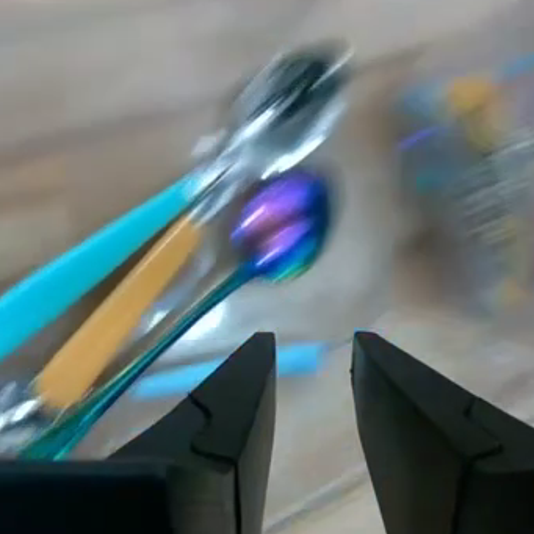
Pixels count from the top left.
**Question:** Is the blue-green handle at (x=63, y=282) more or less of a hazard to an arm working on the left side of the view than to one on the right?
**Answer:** more

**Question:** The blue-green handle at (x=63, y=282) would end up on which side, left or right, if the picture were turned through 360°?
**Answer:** left

